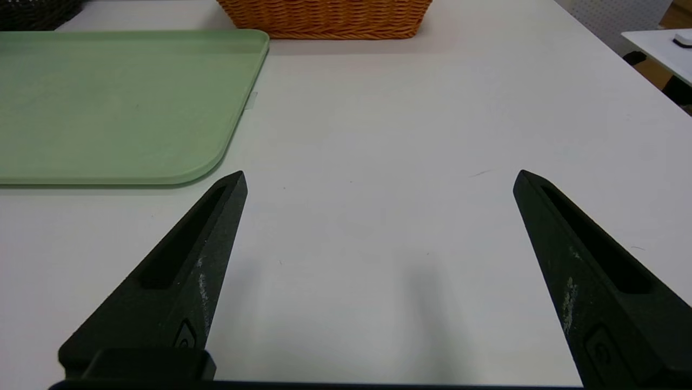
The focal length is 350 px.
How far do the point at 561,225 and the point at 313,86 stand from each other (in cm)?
30.7

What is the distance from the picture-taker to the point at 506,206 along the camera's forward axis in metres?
0.24

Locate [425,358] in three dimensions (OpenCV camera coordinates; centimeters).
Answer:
(3.6, 7.6, 16.7)

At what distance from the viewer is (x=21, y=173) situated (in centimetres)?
26.6

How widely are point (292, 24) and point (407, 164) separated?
270 millimetres

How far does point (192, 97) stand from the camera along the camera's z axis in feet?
1.13

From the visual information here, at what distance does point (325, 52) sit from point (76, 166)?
0.921 feet

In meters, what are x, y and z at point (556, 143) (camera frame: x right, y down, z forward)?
(0.171, -0.046, 0.288)

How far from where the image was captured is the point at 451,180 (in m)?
0.26

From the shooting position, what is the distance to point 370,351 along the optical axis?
0.557 ft

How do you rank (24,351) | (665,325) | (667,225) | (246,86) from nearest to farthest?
(665,325)
(24,351)
(667,225)
(246,86)

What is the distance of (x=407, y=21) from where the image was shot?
0.42m

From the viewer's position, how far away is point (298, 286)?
0.20 metres

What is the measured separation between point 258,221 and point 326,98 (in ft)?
0.54

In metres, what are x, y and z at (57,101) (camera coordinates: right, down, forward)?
(-0.285, -0.096, 0.341)

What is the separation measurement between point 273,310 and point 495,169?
18.8cm

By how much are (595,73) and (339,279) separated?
1.219ft

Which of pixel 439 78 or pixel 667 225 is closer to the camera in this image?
pixel 667 225

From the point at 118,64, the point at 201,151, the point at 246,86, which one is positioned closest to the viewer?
the point at 201,151

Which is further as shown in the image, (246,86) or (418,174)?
(246,86)

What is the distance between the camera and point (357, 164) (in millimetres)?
271

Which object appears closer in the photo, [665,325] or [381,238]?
[665,325]

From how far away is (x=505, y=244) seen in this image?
8.46 inches
